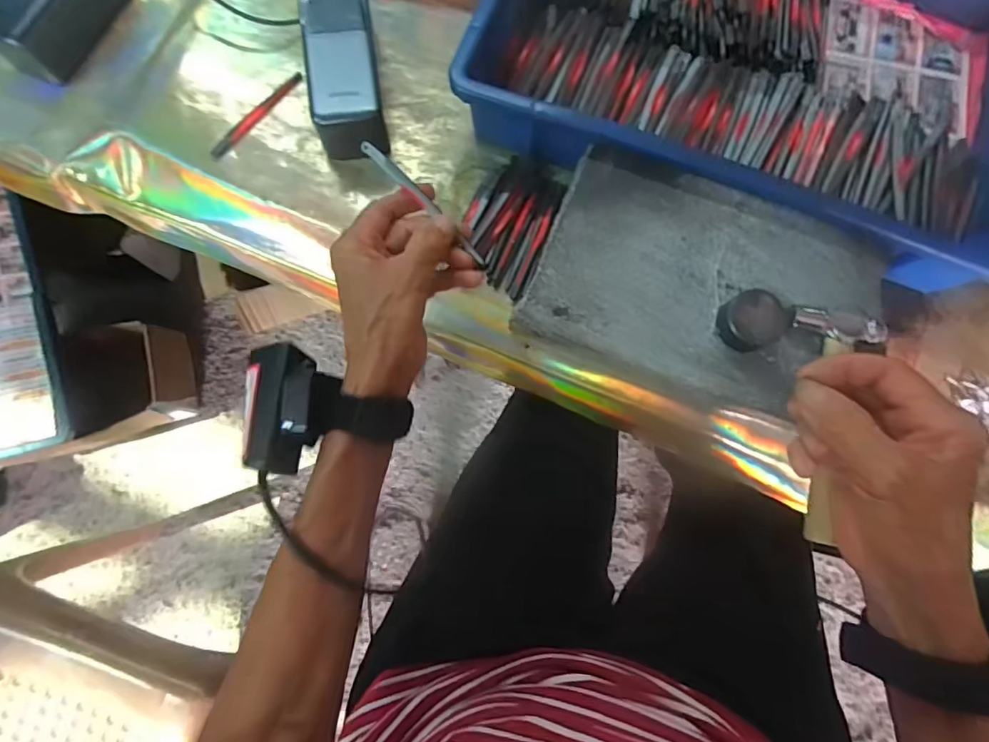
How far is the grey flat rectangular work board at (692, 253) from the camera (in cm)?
35.8
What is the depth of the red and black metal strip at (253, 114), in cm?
42.9
